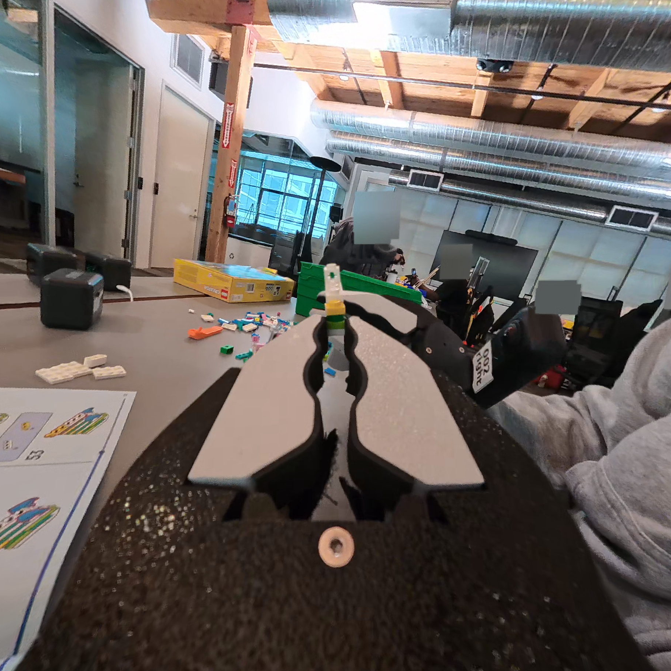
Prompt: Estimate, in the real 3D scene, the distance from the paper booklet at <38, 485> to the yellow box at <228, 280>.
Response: 56.1 centimetres

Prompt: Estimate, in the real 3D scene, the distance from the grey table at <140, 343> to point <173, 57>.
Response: 531.5 centimetres

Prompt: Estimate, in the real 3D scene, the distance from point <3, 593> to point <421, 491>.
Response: 16.6 centimetres

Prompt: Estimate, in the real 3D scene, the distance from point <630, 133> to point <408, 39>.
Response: 368.5 centimetres

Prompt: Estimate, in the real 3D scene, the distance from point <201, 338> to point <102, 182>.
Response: 507.1 centimetres

